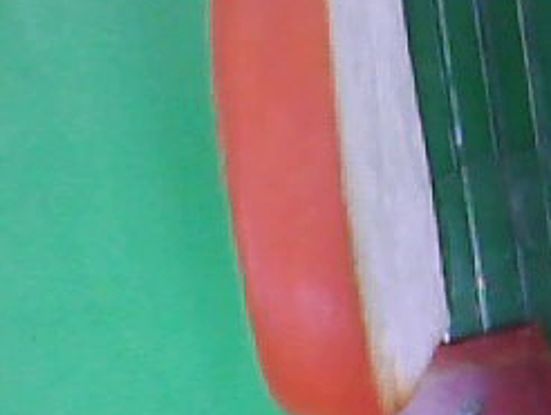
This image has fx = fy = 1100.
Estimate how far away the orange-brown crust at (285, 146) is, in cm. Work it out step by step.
Actual size ≈ 1.8 cm
Endpoints: (221, 153), (339, 141)
Size in the image = sqrt((339 - 221)^2 + (153 - 141)^2) = 119 px
Distance from the camera = focal length * actual size / size in the image = 1100 * 1.8 / 119 = 16.6 cm
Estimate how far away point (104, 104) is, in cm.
31.0
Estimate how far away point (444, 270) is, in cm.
30.2
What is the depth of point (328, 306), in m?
0.169
